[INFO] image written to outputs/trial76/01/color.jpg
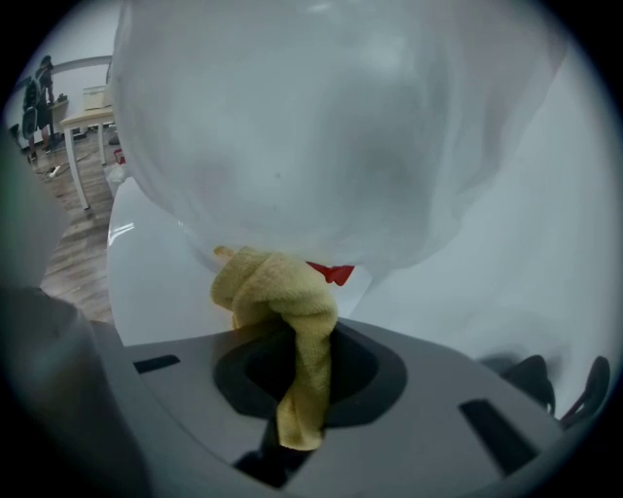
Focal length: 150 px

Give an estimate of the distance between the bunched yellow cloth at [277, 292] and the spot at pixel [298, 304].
Going straight from the bunched yellow cloth at [277, 292] to the spot at pixel [298, 304] covers 1.4cm.
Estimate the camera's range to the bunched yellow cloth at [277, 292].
The camera sees the bunched yellow cloth at [277, 292] at a depth of 8.0cm.
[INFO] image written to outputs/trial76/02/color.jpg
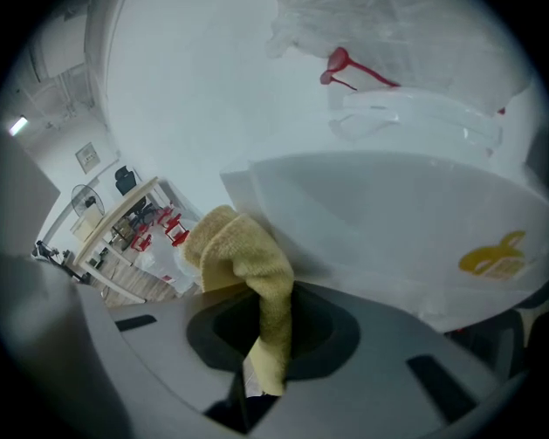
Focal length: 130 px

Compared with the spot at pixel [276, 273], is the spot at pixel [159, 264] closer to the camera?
no
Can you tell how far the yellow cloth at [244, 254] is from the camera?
The yellow cloth at [244, 254] lies at roughly 8.1cm from the camera.
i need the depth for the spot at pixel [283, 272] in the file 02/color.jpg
The spot at pixel [283, 272] in the file 02/color.jpg is at a depth of 8.5cm.
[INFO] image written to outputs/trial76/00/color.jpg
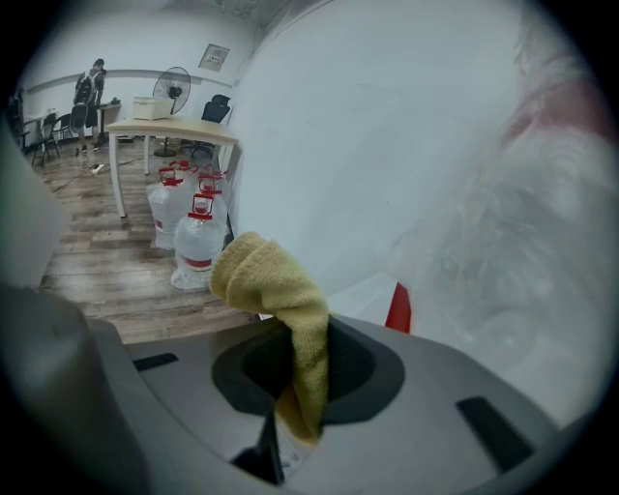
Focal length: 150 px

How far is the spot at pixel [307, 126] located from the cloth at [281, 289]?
From the spot at pixel [307, 126] to the cloth at [281, 289] it is 57.0cm.
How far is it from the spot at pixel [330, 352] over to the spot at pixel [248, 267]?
Straight-line distance, the spot at pixel [330, 352] to the spot at pixel [248, 267]: 7.9cm.
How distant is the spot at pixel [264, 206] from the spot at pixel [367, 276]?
The distance of the spot at pixel [367, 276] from the spot at pixel [264, 206] is about 54.3cm.
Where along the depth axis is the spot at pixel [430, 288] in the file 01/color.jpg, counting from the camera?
From where the picture was taken, the spot at pixel [430, 288] in the file 01/color.jpg is about 18.1cm away.
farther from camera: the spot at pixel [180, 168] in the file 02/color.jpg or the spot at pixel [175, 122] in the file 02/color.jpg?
Of the spot at pixel [180, 168] in the file 02/color.jpg and the spot at pixel [175, 122] in the file 02/color.jpg, the one farther from the camera is the spot at pixel [180, 168] in the file 02/color.jpg.
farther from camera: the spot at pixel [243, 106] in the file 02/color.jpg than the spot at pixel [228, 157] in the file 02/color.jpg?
no
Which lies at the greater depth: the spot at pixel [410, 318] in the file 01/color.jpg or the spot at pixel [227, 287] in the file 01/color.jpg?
For the spot at pixel [410, 318] in the file 01/color.jpg versus the spot at pixel [227, 287] in the file 01/color.jpg, the deeper object is the spot at pixel [410, 318] in the file 01/color.jpg.
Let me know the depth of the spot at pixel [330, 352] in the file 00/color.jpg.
From where the picture was taken, the spot at pixel [330, 352] in the file 00/color.jpg is about 8.7cm away.
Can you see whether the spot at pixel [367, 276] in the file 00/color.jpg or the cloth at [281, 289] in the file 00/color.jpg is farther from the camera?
Of the spot at pixel [367, 276] in the file 00/color.jpg and the cloth at [281, 289] in the file 00/color.jpg, the camera is farther from the spot at pixel [367, 276] in the file 00/color.jpg.
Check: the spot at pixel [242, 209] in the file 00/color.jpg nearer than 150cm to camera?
yes
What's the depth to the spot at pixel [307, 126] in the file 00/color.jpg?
Along the camera's viewing axis, the spot at pixel [307, 126] in the file 00/color.jpg is 43.7cm out.
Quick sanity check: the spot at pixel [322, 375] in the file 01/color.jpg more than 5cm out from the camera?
yes
